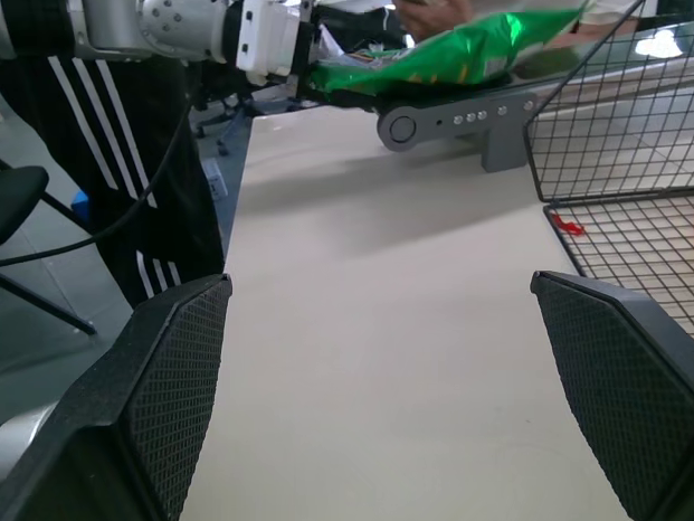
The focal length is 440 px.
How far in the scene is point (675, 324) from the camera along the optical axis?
6.9cm

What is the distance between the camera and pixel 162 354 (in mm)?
66

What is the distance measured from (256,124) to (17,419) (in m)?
0.46

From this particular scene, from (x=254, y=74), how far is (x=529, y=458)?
0.974 feet

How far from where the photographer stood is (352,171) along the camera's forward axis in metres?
0.43

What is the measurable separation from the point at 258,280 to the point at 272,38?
0.17 meters

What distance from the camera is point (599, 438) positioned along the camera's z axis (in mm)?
77

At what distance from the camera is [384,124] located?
353 mm

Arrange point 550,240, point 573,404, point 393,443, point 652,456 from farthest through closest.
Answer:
1. point 550,240
2. point 393,443
3. point 573,404
4. point 652,456

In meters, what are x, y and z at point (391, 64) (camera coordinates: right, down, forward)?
(0.034, -0.146, 0.329)

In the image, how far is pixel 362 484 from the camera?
0.20m

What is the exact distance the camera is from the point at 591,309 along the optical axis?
0.08m

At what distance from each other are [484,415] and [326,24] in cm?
29.9

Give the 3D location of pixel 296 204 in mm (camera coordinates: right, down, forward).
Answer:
(-44, -50, 395)

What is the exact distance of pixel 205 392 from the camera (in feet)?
0.27

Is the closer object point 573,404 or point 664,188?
point 573,404

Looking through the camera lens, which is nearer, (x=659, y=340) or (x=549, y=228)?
(x=659, y=340)

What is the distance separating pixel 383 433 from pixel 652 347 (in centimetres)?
16.8

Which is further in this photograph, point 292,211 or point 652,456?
point 292,211

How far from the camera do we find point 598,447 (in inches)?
3.05

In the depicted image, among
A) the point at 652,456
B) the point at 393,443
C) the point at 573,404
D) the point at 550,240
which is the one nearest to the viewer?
the point at 652,456

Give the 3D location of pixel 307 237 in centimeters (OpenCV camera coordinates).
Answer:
(-3.1, -1.8, 35.1)

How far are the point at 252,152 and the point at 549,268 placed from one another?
0.35 meters
